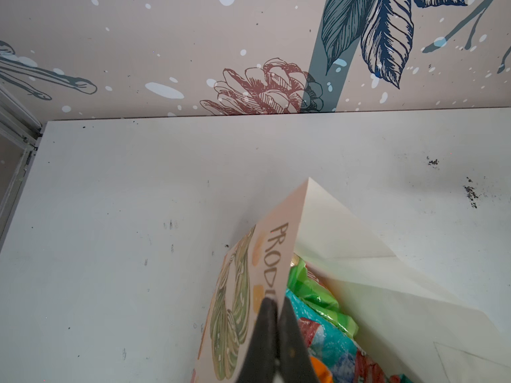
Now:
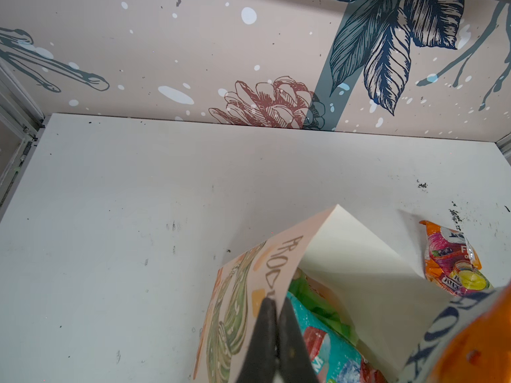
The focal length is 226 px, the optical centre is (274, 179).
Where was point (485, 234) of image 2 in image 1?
[505, 210]
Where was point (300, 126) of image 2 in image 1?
[297, 110]
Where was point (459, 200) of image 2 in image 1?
[475, 176]
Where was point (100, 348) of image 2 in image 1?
[106, 346]
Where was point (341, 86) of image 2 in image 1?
[337, 62]
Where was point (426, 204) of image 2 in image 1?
[437, 182]
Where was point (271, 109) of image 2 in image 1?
[264, 95]
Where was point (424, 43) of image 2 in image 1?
[427, 2]
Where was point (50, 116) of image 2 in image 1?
[46, 124]
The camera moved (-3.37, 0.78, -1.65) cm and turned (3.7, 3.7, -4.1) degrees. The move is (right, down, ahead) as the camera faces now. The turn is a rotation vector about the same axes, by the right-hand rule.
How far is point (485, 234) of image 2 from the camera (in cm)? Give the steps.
Same point in image 1: (505, 210)
Lens distortion: small
With the camera's turn undone = (505, 210) rotated by (-3.7, -3.7, 4.1) degrees = (477, 238)
Parallax in x = 477 - 485 = -8 px, too small to triangulate
Estimated depth ~ 49.9 cm
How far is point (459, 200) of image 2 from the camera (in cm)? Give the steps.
Same point in image 1: (475, 176)
Lens distortion: small
With the camera's turn undone = (475, 176) rotated by (-3.7, -3.7, 4.1) degrees = (450, 204)
Parallax in x = 450 - 459 = -9 px, too small to triangulate
Estimated depth ~ 53.2 cm
